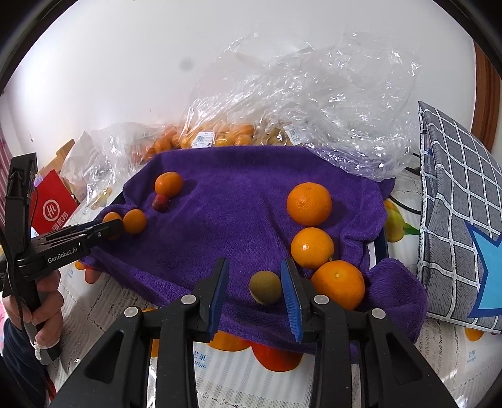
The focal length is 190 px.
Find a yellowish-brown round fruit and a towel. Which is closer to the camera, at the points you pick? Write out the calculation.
Yellowish-brown round fruit: pixel (265, 288), depth ≈ 12.8 cm
Towel: pixel (229, 211), depth ≈ 21.8 cm
Compare the depths: 12.8 < 21.8
Closer to the camera: yellowish-brown round fruit
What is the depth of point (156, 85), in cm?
38.2
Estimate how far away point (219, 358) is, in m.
0.114
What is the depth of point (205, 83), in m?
0.317
